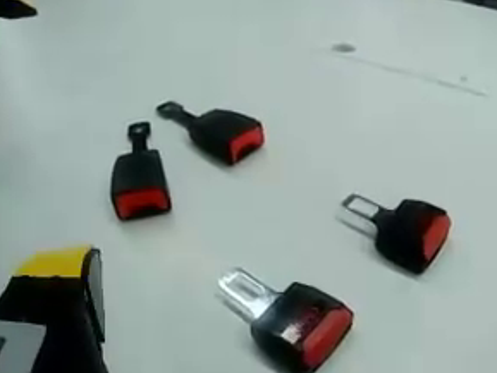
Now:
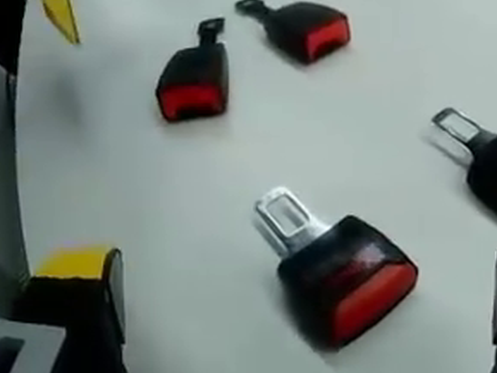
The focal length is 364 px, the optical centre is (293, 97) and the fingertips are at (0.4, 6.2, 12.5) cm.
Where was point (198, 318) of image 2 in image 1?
out of view
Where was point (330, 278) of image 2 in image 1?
[291, 327]
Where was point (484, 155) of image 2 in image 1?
[385, 226]
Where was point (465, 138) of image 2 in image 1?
[369, 215]
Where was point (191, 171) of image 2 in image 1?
[152, 262]
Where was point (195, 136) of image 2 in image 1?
[149, 232]
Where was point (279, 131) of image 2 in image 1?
[220, 224]
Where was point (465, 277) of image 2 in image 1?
[388, 317]
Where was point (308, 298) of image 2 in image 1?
[277, 346]
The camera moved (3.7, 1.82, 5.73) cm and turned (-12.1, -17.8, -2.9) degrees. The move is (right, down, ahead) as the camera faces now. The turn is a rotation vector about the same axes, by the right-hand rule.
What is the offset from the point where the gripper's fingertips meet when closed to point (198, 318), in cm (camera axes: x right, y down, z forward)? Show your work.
Same point in image 1: out of view, so can't triangulate
Estimated depth ≈ 14.9 cm
Right of the camera ≈ -4.6 cm
Down from the camera ≈ 10.8 cm
Offset = (right, down, depth) − fingertips = (-4.6, 10.8, 14.9) − (0.4, 6.2, 12.5) = (-5.0, 4.6, 2.4) cm
Is that point where the fingertips would close? no
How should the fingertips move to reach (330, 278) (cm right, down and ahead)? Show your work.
Same point in image 1: (291, 327)
Lens distortion: too large to triangulate
Estimated depth ≈ 13.2 cm
Right of the camera ≈ 1.5 cm
Down from the camera ≈ 7.2 cm
Offset = (right, down, depth) − fingertips = (1.5, 7.2, 13.2) − (0.4, 6.2, 12.5) = (1.1, 1.0, 0.7) cm
Is that point where the fingertips would close? maybe
